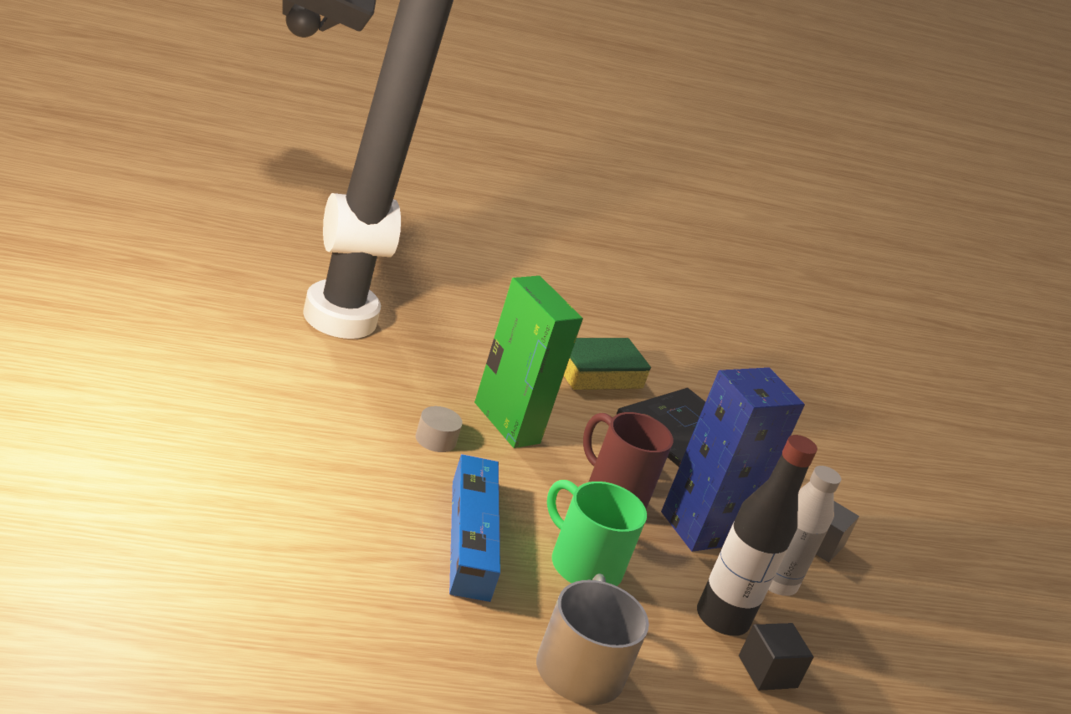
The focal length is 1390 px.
> Distance from the spot at (69, 345) to the bottle seen at (808, 529) (feet)?
2.8 ft
> At what distance from the camera does the cylinder seen at (438, 429) appear (feet)?
5.1 ft
> what depth is the spot at (69, 345) at
In feet, please.
5.1 ft
> Quick one: depth of the spot at (1042, 5) (feet)?
14.7 ft
> camera to the mug seen at (626, 457) distance pls
In feet, please.
5.0 ft
> Find the distance between the spot at (774, 587) and the camera. In feet, please.
5.0 ft
> What is the depth value of the spot at (662, 482) (feet)?
5.4 ft
> Which of these is closer to the viewer: the spot at (544, 646) or the spot at (577, 375)?
the spot at (544, 646)
